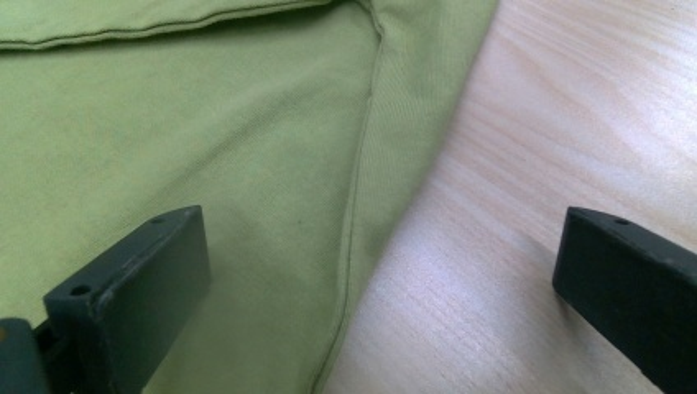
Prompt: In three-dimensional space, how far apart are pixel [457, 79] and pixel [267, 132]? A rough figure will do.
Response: Roughly 66mm in a straight line.

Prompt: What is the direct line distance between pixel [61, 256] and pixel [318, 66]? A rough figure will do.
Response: Close to 101mm.

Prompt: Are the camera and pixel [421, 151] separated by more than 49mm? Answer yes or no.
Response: Yes

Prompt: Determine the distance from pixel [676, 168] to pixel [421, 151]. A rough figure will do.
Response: About 82mm.

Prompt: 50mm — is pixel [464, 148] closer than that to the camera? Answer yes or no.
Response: No

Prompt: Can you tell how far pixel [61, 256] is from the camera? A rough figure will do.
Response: About 100mm.

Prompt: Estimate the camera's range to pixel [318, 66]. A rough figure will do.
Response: The camera is 132mm from pixel [318, 66].

